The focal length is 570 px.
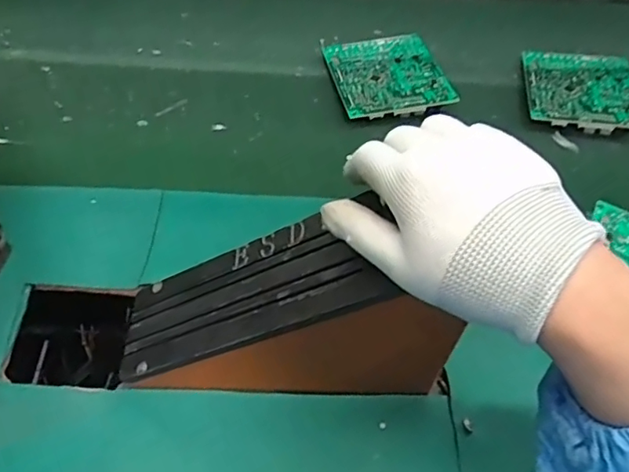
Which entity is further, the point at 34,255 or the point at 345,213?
the point at 34,255

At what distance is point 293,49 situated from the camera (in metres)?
0.691

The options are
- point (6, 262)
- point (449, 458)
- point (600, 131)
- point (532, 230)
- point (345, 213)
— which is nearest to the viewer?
point (532, 230)

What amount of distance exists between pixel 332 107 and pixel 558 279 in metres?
0.415

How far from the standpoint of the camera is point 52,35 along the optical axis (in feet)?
2.163

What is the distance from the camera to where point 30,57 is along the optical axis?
0.638 m

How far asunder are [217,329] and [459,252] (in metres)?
0.180

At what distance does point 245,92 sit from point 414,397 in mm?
381

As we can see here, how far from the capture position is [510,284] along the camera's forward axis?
0.827 feet

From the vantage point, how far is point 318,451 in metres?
0.394

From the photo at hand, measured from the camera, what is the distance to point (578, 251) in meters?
0.250

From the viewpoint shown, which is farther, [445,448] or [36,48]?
[36,48]

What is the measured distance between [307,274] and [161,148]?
0.288m

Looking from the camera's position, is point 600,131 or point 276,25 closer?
point 600,131

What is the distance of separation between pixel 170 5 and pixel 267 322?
53.0 centimetres

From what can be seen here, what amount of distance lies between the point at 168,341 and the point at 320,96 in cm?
35.0

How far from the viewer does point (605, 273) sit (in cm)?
25.3

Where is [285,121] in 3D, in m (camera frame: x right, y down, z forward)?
(-0.032, -0.123, 0.604)

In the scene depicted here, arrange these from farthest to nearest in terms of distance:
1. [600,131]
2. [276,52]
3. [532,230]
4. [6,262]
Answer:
[276,52] → [600,131] → [6,262] → [532,230]

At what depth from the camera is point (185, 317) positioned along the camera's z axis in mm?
396

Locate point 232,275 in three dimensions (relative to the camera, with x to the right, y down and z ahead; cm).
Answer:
(-5.7, 2.7, 38.9)

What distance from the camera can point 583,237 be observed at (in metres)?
0.255

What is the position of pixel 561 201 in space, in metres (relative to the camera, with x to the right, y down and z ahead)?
(0.115, -0.016, 0.270)
